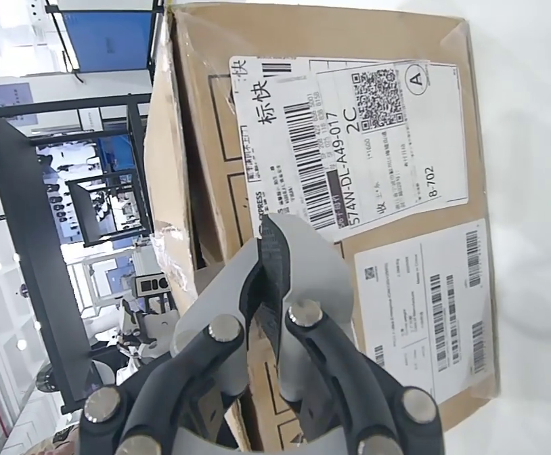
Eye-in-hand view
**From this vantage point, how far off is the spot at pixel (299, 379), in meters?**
0.086 meters.

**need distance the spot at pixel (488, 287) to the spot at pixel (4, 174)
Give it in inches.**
37.4 inches.

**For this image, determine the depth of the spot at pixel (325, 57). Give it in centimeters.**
13.2 centimeters.

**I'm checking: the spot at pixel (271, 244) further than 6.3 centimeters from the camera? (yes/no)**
Yes.

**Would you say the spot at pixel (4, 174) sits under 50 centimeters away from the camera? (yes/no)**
No.

